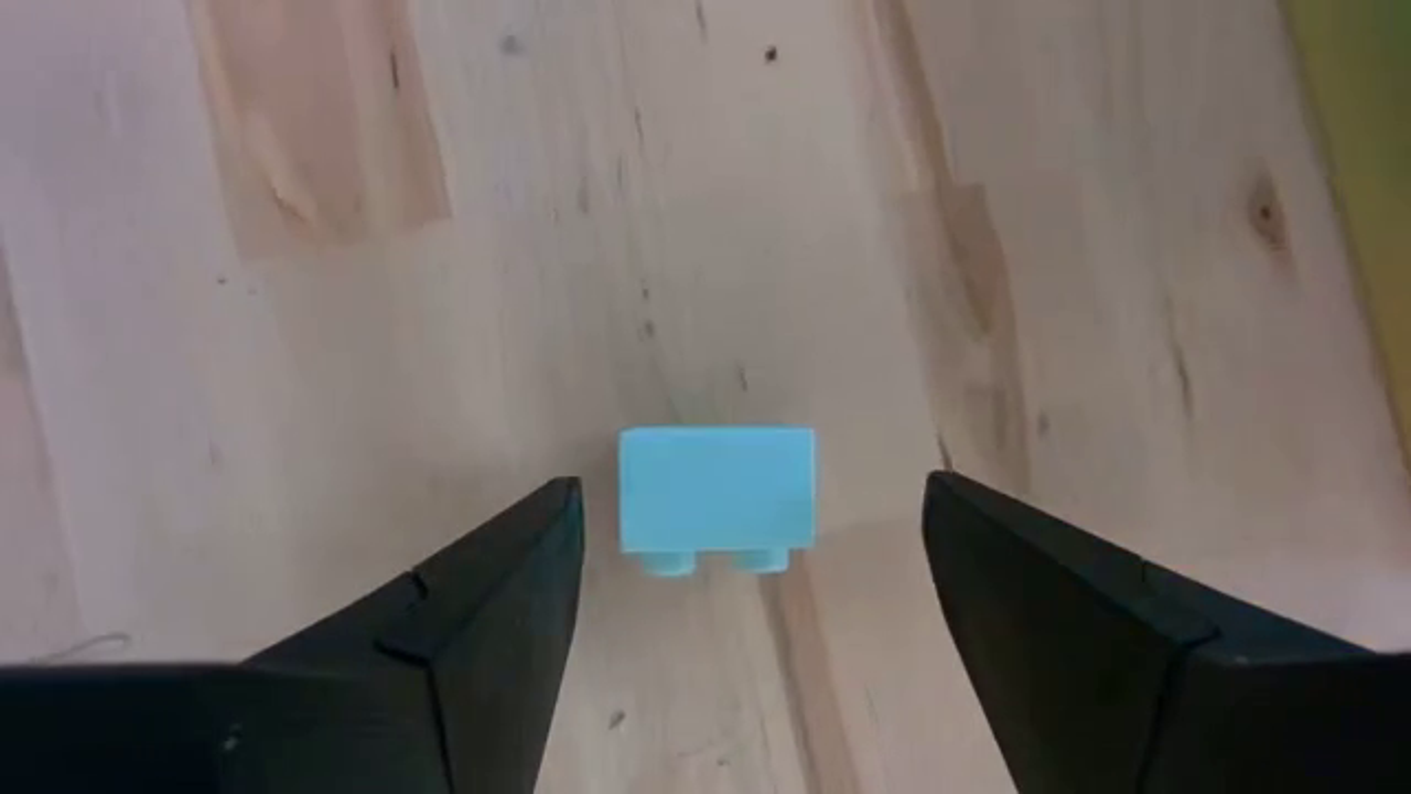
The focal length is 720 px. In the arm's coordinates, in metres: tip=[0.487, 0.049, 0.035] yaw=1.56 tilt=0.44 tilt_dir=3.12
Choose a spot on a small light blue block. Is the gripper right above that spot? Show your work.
Small light blue block: at (715, 499)
Spot straight below the gripper: (766, 510)
Error right in the picture ~ -0.008 m
Error up in the picture ~ 0.002 m
Picture right, in the arm's axes = (cos(yaw), sin(yaw)) = (cos(1.56), sin(1.56)) = (0.011, 1.000)
Picture up, in the arm's axes = (-sin(yaw), cos(yaw)) = (-1.000, 0.011)
Move = error right * picture right + error up * picture up = -0.008 * (0.011, 1.000) + 0.002 * (-1.000, 0.011) = (-0.002, -0.008) m
Goal = tip + move = (0.487, 0.049) + (-0.002, -0.008) = (0.485, 0.041) m
Length of the move = sqrt((-0.002)**2 + (-0.008)**2) = 0.008 m
Lined up (within 0.02 m)? 0.008 < 0.02, so yes
